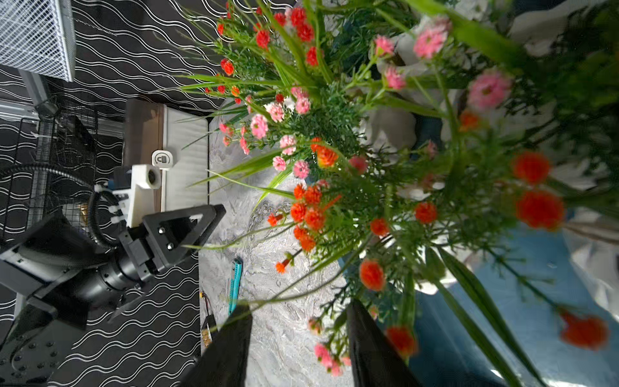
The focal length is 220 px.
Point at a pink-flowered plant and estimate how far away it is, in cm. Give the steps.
Position in the image: (491, 86)
Opposite edges: (477, 76), (500, 104)
Span in pixels = sqrt((500 - 477)^2 + (104 - 76)^2) = 36 px
True span ≈ 1.2 cm
Distance from the camera = focal length * true span / span in pixels = 220 * 1.2 / 36 = 7.3 cm
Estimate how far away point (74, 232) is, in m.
0.287
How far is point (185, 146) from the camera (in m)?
0.649
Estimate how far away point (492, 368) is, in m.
0.177
